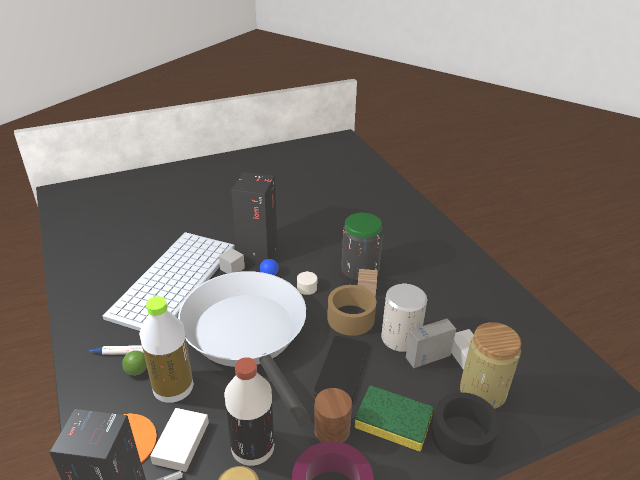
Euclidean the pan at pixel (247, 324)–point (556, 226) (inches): 72.1
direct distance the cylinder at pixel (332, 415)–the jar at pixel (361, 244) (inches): 15.7
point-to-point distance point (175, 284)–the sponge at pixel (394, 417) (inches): 21.1
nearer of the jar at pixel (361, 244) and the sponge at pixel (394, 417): sponge
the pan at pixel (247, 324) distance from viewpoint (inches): 44.3
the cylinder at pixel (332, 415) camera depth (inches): 34.7
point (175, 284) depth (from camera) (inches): 47.3
